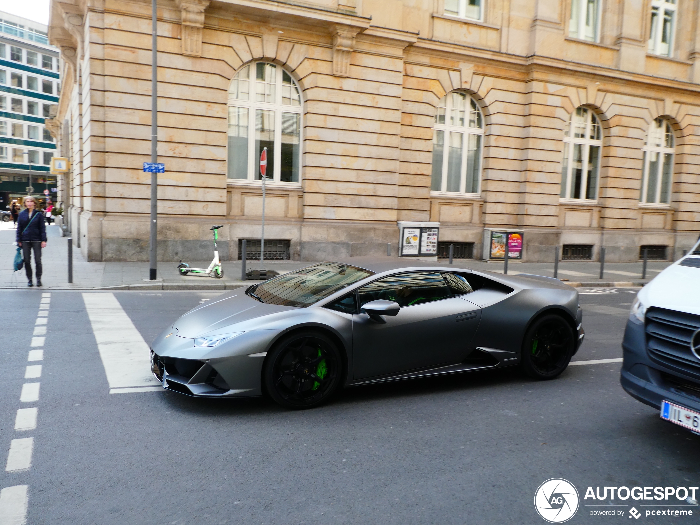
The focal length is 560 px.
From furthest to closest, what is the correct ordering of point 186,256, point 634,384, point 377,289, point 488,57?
1. point 488,57
2. point 186,256
3. point 377,289
4. point 634,384

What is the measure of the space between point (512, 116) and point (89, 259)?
15248mm

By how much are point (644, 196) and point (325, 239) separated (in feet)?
49.1

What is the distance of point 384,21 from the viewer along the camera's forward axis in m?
18.0

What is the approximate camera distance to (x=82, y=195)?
19500 millimetres

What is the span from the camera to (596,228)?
22438 mm

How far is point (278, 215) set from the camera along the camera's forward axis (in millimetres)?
17719

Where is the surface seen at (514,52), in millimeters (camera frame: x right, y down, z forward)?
(5950, -7624, 20266)

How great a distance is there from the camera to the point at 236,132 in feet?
57.1

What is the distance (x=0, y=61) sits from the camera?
67.5 meters

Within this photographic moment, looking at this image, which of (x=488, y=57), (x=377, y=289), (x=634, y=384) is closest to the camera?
(x=634, y=384)

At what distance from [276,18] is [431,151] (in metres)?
6.80

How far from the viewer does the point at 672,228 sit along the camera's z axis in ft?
80.0

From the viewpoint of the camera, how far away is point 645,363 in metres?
4.12

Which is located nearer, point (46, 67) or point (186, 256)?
point (186, 256)

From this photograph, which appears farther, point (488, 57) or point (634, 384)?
point (488, 57)

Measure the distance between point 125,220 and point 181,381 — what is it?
1223cm

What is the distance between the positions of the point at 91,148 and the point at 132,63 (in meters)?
2.63

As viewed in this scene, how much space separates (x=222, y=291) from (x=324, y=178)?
678cm

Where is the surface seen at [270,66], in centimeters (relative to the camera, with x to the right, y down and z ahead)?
(-248, -611, 1747)

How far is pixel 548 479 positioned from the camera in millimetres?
3705

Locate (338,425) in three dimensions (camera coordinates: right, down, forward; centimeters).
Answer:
(-10, 132, 454)

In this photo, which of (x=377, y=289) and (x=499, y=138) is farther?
(x=499, y=138)
